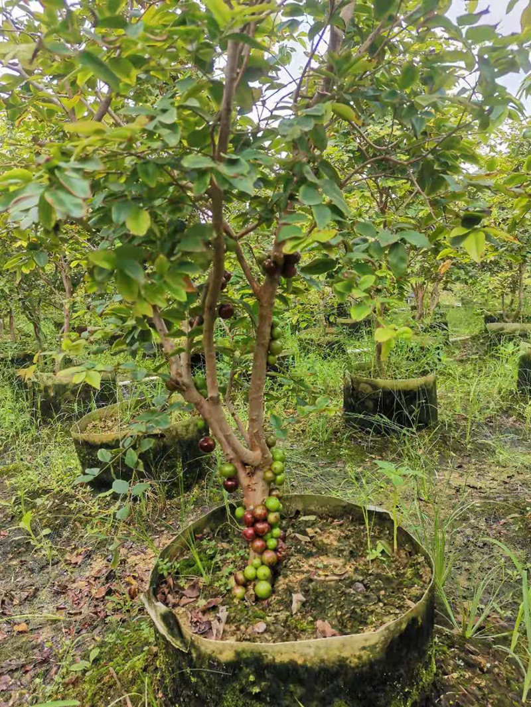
Prompt: Determine whether the mossy planter rim seen at (305, 646) is located at a distance greater than 60 cm from the camera. Reply YES or NO.
Response: YES

Prompt: Is the round concrete planter seen at (156, 460) or is the green leaf seen at (65, 203) the farther one from the camera?
Response: round concrete planter

Prompt: Which one's nearer, the point at (401, 557) or the point at (267, 211)?
Response: point at (267, 211)

